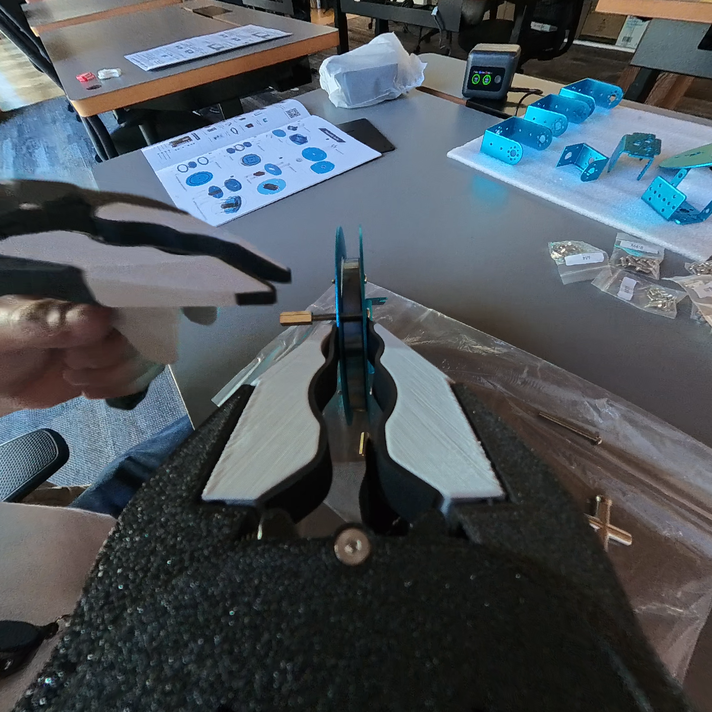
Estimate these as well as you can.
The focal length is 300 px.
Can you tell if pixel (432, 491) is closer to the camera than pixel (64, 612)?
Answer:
Yep.
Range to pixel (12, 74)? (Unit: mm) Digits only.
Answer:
4032
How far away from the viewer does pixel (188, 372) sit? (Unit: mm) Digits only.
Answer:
257
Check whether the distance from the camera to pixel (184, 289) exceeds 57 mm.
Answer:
Yep.
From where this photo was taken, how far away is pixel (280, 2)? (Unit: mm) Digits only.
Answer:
2117
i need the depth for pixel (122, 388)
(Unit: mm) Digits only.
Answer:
182
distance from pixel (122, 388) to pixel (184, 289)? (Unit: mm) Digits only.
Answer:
111
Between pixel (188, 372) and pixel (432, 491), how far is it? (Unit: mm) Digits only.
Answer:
251
